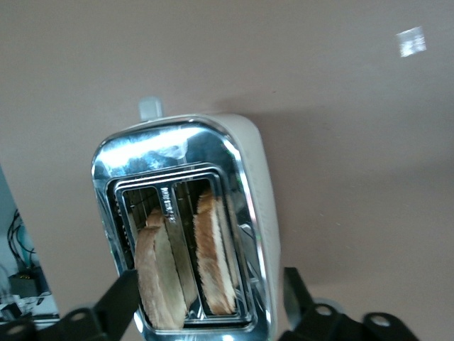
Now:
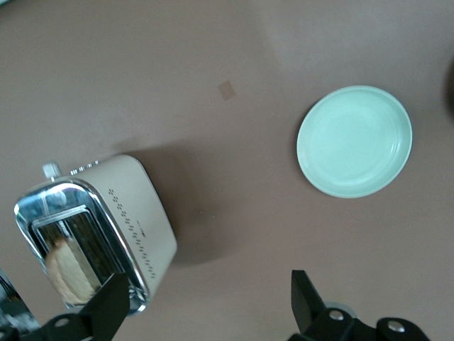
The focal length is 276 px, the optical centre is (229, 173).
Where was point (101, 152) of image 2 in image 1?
[199, 108]
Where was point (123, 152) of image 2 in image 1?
[232, 112]
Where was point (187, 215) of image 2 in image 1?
[301, 216]
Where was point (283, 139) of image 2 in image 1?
out of view
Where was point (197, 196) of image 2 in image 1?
[323, 191]
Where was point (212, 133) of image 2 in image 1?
[369, 104]
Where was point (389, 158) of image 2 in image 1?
out of view
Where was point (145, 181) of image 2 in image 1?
[263, 156]
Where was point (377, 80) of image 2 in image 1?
out of view
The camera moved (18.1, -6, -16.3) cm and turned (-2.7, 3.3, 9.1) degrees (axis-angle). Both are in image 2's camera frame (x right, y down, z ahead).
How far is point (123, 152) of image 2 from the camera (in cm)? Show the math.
Match in image 1: (232, 112)
Lens distortion: small
Without the rotation = (232, 112) rotated by (2.7, -3.3, -9.1) degrees = (205, 100)
Parallax in x = 205 − 123 = 82 px
Pixels from centre = 205 − 229 = -24 px
Depth = (focal length × move right − pixels from centre × move ahead) ÷ parallax = (276 × 18.1 − (-24) × (-16.3)) ÷ 82 = (4995.6 − 391.2) ÷ 82 = 4604.4 ÷ 82 = 56.2 cm
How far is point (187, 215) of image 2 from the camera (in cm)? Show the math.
Match in image 1: (301, 216)
Lens distortion: small
Without the rotation = (301, 216) rotated by (2.7, -3.3, -9.1) degrees = (289, 192)
Parallax in x = 289 − 187 = 102 px
Pixels from centre = 289 − 229 = 60 px
Depth = (focal length × move right − pixels from centre × move ahead) ÷ parallax = (276 × 18.1 − 60 × (-16.3)) ÷ 102 = (4995.6 − (-978)) ÷ 102 = 5973.6 ÷ 102 = 58.6 cm
